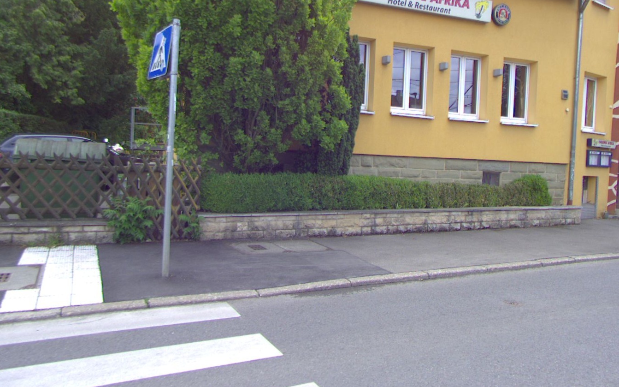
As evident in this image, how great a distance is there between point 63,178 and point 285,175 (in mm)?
3610

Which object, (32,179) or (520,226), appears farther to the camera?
(520,226)

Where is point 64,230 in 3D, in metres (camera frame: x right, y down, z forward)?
(-3.48, 0.50, 6.39)

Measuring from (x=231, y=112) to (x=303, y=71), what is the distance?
1.34 m

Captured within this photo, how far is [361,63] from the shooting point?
9195mm

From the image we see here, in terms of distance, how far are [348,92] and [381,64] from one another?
2.13 meters

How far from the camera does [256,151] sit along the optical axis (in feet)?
25.5

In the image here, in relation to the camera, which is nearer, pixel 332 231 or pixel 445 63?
pixel 332 231

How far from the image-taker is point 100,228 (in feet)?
21.8

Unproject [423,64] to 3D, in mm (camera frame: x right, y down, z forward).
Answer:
(2800, -3040, 11085)

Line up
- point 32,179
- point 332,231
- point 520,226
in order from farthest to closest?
point 520,226 → point 332,231 → point 32,179

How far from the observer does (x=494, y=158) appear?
11818mm

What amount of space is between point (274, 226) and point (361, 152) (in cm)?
336

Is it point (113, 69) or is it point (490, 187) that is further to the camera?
point (113, 69)

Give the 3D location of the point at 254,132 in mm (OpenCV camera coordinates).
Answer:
(-979, -1050, 8023)

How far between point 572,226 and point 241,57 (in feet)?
29.3

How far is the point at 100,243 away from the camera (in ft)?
21.4

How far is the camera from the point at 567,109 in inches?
491

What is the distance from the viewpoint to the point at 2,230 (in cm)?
609

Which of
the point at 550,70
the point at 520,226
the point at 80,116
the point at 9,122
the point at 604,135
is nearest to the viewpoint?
the point at 520,226

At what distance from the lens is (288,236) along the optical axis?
8010 mm

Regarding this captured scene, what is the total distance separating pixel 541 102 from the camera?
12104mm

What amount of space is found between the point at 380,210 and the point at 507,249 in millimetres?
2361
